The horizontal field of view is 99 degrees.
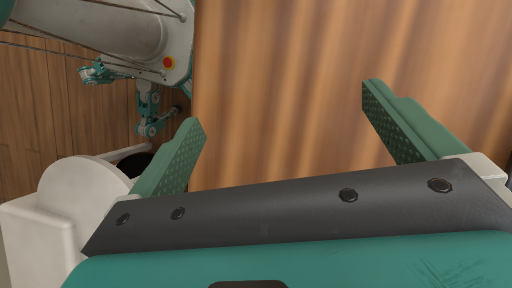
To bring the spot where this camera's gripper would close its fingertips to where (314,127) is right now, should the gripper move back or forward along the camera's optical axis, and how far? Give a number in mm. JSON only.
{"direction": "forward", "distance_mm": 71}

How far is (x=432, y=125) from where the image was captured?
3.39 inches

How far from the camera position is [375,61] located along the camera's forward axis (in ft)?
0.648

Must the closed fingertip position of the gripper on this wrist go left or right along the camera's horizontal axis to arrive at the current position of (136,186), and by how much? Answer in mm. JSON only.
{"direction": "left", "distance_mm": 72}

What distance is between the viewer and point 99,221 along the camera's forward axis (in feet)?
2.193

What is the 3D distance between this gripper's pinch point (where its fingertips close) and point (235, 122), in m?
0.096

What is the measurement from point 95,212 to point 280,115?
71.7cm

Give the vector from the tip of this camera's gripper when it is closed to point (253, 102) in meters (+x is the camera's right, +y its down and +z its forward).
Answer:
(-0.016, -0.022, 0.080)

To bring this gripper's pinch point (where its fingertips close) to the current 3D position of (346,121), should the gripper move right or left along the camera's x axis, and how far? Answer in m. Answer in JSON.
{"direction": "right", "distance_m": 0.075}

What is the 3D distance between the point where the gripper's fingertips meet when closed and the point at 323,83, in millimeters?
88

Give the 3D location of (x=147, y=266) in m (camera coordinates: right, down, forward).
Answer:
(-0.027, 0.031, 0.055)

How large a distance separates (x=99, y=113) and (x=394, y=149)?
4.697ft

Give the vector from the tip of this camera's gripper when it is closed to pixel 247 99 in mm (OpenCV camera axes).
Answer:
(-22, -25, 81)

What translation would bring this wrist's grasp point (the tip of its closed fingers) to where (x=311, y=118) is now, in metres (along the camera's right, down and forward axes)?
(0.042, -0.004, 0.070)

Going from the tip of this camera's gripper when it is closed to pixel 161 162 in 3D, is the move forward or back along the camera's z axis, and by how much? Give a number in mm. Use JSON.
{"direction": "back", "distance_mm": 32}

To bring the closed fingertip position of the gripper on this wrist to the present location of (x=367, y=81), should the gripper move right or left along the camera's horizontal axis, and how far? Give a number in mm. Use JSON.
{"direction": "right", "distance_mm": 53}

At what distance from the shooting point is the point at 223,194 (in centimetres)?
6.9

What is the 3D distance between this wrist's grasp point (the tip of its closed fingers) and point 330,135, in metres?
0.093

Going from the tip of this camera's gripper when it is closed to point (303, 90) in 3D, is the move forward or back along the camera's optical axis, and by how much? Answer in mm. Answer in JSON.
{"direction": "forward", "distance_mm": 66}

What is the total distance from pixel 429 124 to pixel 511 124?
0.573 feet
